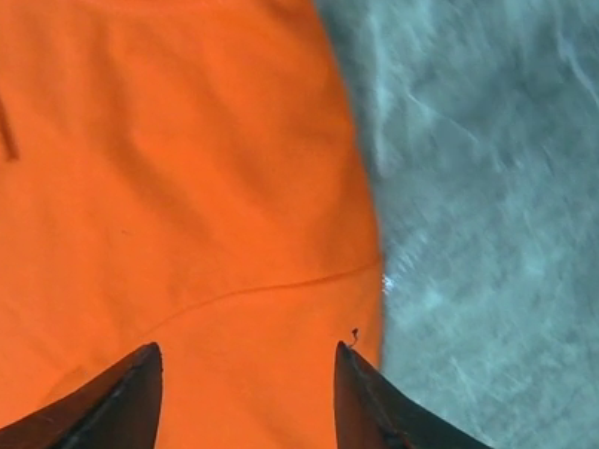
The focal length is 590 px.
the orange shirt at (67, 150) forward distance from tips along the tool axis = 10.5cm
end effector lateral offset to the orange shirt = 7.3cm to the left
